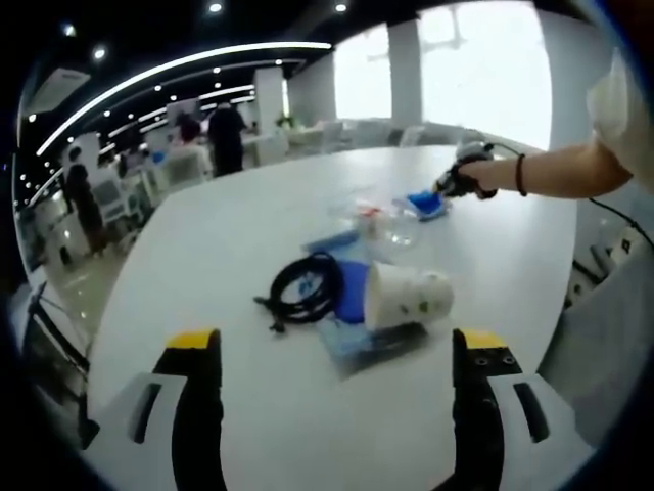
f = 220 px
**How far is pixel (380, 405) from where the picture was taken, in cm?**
It's roughly 15.3 centimeters from the lens.

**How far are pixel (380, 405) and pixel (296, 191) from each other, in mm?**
Just about 584 millimeters.

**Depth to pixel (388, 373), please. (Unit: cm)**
Approximately 18.1 centimeters.

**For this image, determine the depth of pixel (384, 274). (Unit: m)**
Depth: 0.193 meters.

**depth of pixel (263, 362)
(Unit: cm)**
It's roughly 19.6 centimeters from the lens.

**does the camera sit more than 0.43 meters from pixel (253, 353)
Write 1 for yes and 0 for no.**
0

